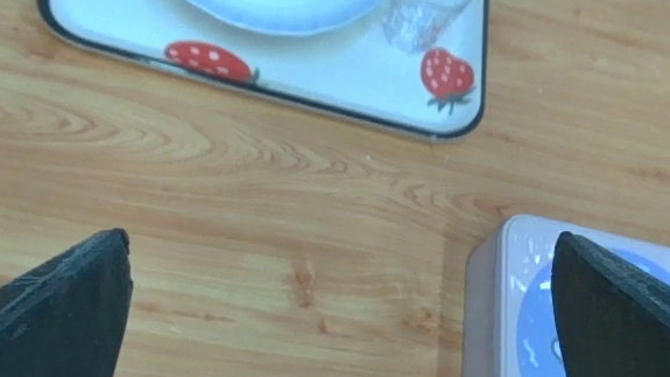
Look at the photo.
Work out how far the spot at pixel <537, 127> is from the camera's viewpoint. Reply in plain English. About 64.1 cm.
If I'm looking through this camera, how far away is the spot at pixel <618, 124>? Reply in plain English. 66.7 cm.
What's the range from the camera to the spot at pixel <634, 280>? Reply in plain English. Around 11.1 cm.
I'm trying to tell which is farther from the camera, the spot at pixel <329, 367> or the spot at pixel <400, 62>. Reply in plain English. That's the spot at pixel <400, 62>.
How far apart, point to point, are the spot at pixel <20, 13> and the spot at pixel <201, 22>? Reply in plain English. Roughly 13.3 cm.
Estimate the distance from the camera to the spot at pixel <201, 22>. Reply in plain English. 59.3 cm or so.
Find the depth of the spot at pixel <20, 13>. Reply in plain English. Looks like 56.0 cm.
